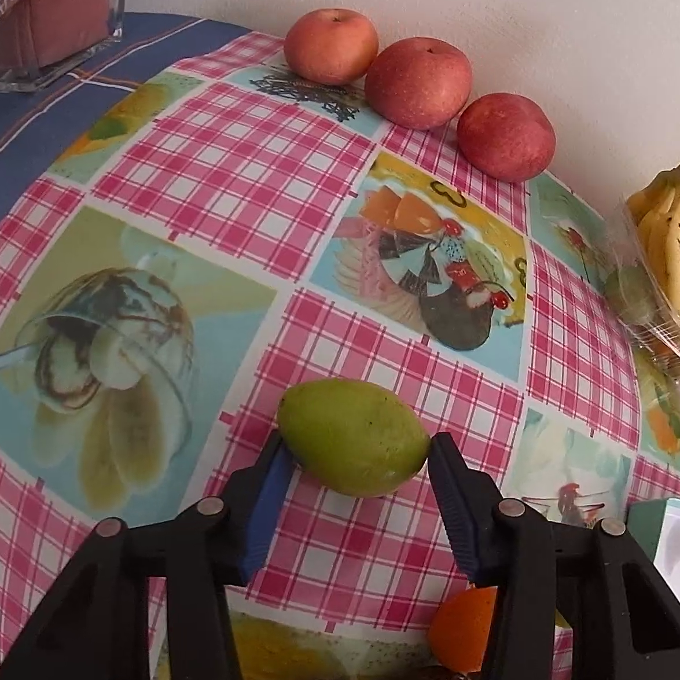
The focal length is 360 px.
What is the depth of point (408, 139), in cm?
22.0
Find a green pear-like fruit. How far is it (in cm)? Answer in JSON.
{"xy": [352, 434], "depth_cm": 9.8}
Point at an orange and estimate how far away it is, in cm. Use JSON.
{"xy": [459, 631], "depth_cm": 9.5}
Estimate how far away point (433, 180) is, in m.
0.20
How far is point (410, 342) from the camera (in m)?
0.15
